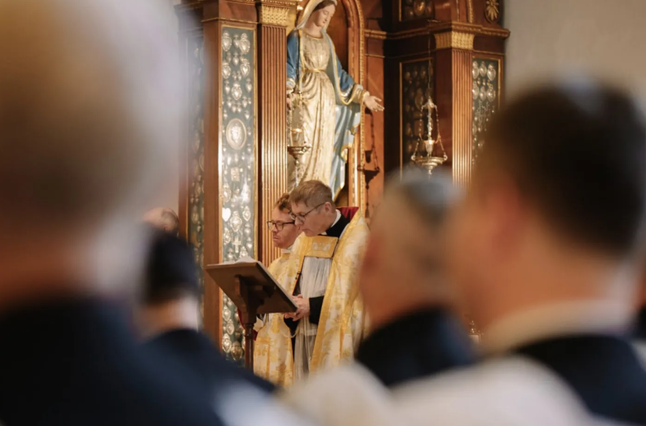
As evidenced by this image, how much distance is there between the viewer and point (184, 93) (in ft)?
4.16

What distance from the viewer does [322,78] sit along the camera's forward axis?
1107cm

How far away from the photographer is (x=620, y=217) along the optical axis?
146cm

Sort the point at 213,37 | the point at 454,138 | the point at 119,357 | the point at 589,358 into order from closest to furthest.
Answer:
1. the point at 119,357
2. the point at 589,358
3. the point at 213,37
4. the point at 454,138

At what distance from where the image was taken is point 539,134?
145 cm

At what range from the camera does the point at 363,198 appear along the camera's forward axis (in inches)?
463

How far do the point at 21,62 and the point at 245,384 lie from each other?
1115 millimetres

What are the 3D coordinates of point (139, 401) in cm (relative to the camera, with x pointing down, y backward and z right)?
(18, -105, -18)

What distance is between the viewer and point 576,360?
4.63ft

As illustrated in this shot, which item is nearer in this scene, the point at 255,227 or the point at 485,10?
the point at 255,227

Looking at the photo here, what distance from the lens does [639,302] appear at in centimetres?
240

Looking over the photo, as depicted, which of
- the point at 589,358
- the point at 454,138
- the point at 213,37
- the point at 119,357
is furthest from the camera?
the point at 454,138

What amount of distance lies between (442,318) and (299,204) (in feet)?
16.5

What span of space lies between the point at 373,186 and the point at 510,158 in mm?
10501

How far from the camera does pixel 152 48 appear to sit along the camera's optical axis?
1.12m

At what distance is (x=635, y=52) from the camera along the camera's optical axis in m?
11.2

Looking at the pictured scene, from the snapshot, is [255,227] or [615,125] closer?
[615,125]

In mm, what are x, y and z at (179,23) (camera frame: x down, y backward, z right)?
(-1738, -9962, -1310)

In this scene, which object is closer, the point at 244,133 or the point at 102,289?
the point at 102,289

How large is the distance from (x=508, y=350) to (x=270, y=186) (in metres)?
8.49

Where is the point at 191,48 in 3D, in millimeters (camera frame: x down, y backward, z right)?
(-1496, -9886, -1190)

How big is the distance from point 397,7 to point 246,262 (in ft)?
21.5

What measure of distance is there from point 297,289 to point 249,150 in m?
2.60
